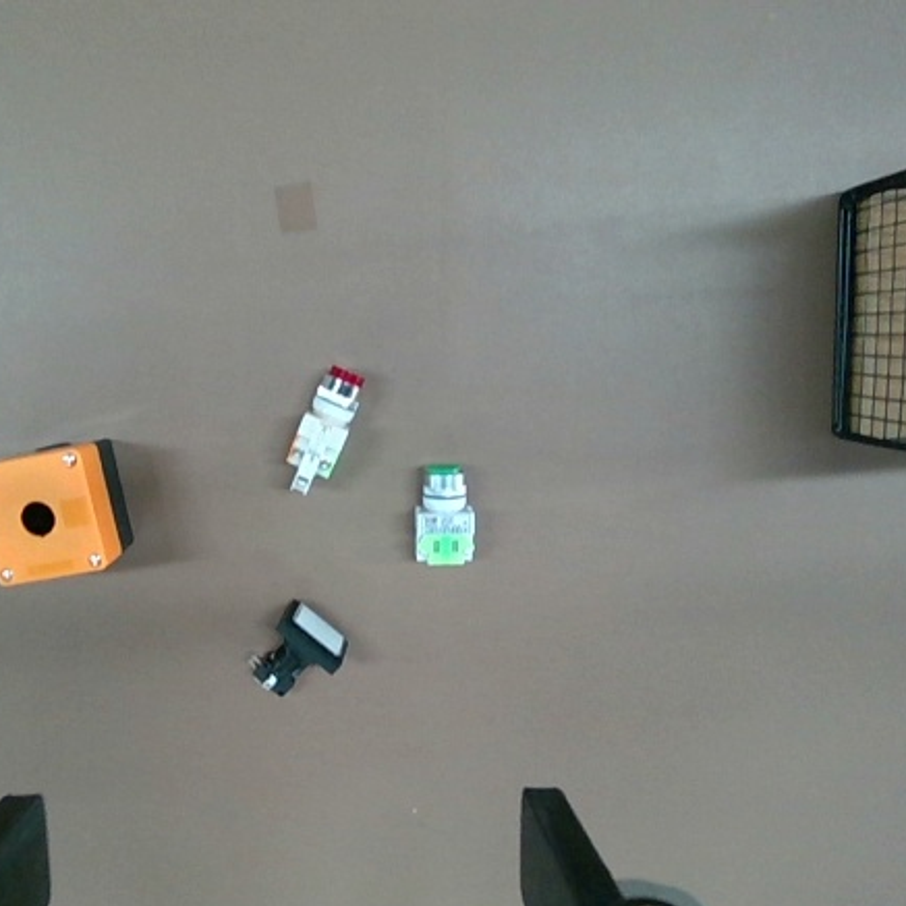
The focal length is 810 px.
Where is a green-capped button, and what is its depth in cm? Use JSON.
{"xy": [442, 515], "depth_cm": 52.5}
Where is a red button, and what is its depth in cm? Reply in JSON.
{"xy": [324, 428], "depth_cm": 51.4}
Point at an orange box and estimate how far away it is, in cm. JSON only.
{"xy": [44, 515], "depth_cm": 50.3}
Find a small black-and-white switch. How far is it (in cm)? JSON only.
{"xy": [299, 645], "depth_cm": 53.9}
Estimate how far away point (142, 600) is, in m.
0.570
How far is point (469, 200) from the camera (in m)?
0.511
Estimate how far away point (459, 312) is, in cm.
52.5
